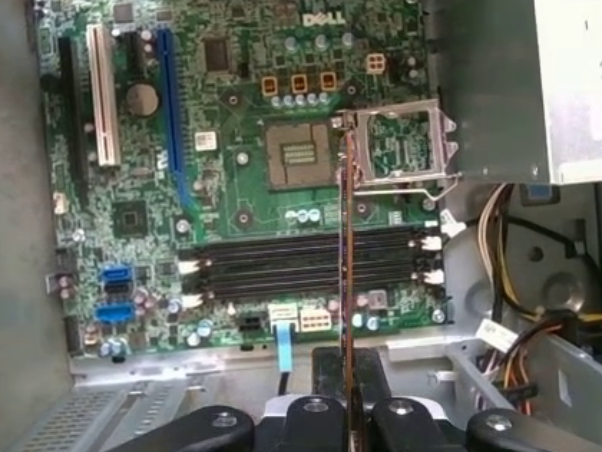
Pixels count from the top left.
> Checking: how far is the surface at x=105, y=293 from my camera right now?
356mm
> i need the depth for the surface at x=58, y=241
360mm
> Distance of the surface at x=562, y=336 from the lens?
322mm
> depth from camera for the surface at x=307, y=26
349mm
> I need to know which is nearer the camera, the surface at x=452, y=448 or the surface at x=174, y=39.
the surface at x=452, y=448
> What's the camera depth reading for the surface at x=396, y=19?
347mm
